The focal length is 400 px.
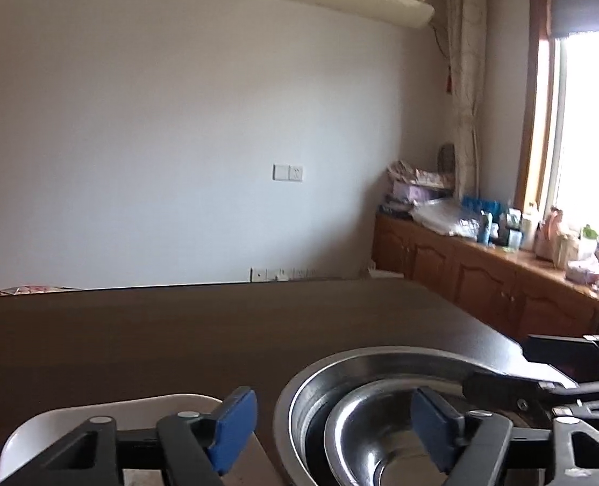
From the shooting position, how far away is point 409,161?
236.2 cm

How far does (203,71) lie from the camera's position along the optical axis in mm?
1923

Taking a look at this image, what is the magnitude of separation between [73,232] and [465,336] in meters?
2.052

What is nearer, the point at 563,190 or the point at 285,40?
the point at 563,190

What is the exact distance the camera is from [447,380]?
0.652 ft

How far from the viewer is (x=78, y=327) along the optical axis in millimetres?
352

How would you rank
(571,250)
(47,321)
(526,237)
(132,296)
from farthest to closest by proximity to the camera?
(526,237), (571,250), (132,296), (47,321)

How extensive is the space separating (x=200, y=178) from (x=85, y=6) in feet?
3.996

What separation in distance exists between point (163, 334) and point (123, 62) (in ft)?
6.338

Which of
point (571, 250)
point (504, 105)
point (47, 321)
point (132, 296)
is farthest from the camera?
point (504, 105)

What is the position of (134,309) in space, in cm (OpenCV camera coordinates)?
(-18.1, 6.7, 40.7)

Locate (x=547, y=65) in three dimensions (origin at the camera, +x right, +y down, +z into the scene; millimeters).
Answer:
(1215, -968, 1609)

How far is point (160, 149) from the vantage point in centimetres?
195.6

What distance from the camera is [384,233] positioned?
7.485 ft

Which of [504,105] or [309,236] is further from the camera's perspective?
[309,236]

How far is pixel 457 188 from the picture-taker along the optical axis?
81.33 inches

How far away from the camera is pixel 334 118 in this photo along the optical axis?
7.149 feet

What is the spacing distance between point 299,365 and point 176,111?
1908 millimetres

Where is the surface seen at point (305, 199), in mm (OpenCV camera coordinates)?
(33, -244, 2240)

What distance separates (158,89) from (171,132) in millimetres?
244

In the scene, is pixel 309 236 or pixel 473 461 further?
pixel 309 236

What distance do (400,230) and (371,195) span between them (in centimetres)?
32.8

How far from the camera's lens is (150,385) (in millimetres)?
275
